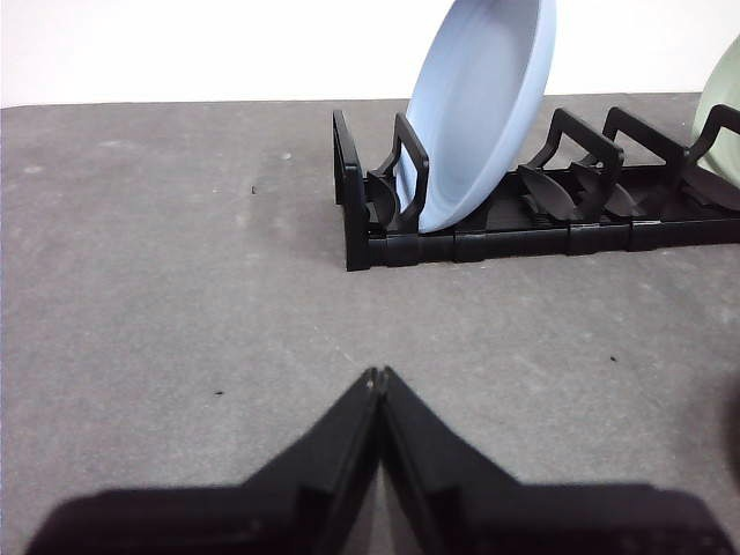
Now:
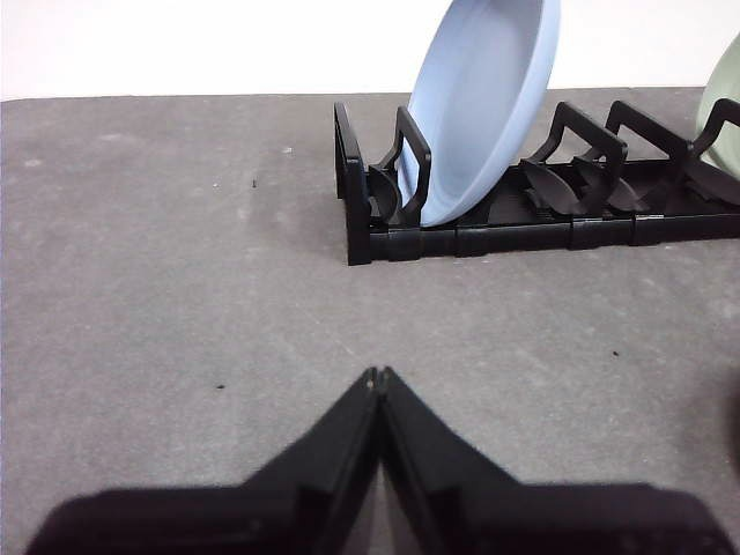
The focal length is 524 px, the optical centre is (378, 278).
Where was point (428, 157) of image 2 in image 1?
[426, 163]
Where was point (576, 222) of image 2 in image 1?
[573, 228]
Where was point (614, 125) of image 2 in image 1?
[611, 131]
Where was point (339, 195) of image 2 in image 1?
[338, 201]
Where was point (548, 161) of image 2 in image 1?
[546, 167]
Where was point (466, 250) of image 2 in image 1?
[464, 255]
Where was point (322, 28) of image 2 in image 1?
[320, 35]
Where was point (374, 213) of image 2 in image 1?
[372, 219]
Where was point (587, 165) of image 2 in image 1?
[585, 171]
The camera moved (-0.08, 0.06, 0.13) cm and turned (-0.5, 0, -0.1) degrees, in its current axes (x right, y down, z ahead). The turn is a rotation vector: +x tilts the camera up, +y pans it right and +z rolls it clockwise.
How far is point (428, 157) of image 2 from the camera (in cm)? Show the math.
Same point in image 1: (426, 163)
Lens distortion: small
With the camera's turn undone = (426, 163) rotated by (0.5, 0, 0.1) degrees = (426, 158)
Parallax in x = 426 - 428 = -2 px, too small to triangulate
Depth ≈ 34.7 cm
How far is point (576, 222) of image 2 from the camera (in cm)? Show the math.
Same point in image 1: (573, 228)
Lens distortion: small
With the camera's turn undone = (573, 228) rotated by (0.5, 0, 0.1) degrees = (573, 224)
Parallax in x = 573 - 576 = -3 px, too small to triangulate
Depth ≈ 38.5 cm
